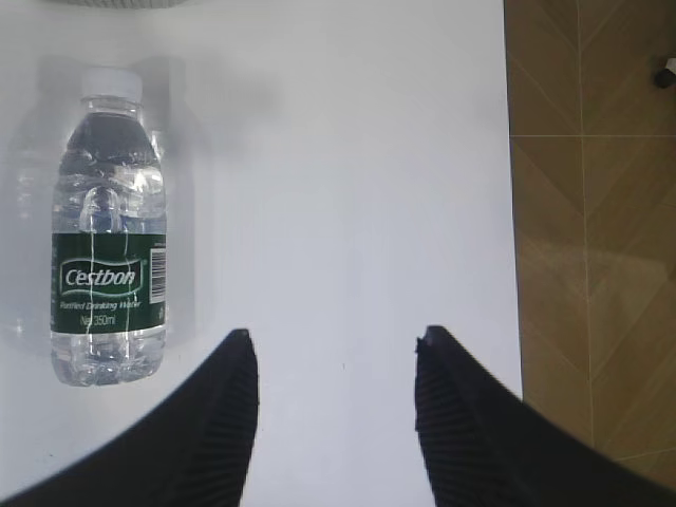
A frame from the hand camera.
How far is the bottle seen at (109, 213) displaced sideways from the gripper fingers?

0.120 m left

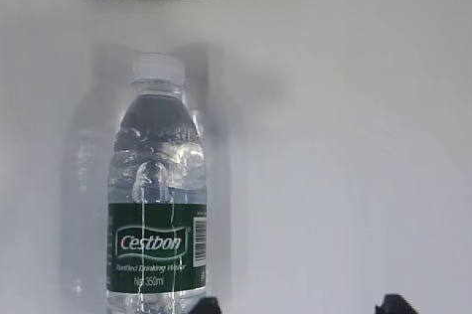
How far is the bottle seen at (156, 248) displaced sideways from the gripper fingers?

0.082 m left

